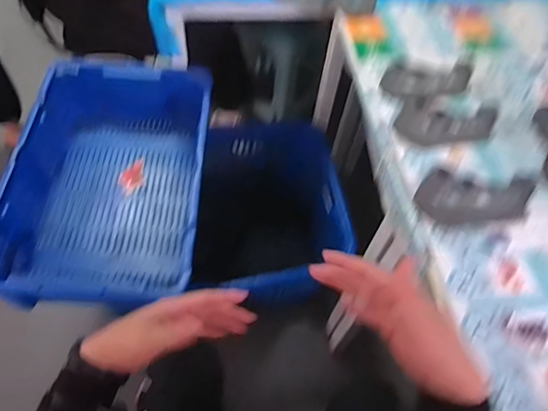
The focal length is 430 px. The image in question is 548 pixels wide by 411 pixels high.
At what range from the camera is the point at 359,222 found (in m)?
1.72

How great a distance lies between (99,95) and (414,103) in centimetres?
84.6

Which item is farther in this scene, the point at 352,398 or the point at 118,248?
the point at 118,248

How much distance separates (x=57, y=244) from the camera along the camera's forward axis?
1038 millimetres

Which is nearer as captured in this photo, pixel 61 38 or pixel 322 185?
pixel 322 185

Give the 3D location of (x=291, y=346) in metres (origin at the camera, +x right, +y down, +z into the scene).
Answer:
(0.052, 0.433, 1.293)

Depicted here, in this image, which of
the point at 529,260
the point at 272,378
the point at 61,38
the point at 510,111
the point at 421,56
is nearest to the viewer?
the point at 529,260

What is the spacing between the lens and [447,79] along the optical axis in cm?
92.2

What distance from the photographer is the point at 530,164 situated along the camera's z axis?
78.9 cm

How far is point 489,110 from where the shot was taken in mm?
870

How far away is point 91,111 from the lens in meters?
1.20

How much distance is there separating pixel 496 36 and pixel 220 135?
32.56 inches

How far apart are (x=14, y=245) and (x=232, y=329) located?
2.292ft

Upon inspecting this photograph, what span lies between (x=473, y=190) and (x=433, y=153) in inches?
3.96

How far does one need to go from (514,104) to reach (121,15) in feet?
3.97

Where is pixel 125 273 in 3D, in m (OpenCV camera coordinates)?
(-0.353, 0.162, 0.998)

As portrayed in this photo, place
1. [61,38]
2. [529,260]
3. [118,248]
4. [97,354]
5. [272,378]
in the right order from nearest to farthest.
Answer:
[97,354] → [529,260] → [118,248] → [272,378] → [61,38]

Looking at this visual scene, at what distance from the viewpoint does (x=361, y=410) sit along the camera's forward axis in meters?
0.69

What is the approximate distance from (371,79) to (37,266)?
86.8cm

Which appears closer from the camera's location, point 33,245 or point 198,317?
point 198,317

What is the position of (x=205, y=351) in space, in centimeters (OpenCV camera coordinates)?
(-12.5, 26.4, 76.0)

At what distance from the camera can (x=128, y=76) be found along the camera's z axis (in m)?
1.19

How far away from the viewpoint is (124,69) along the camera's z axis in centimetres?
119.1
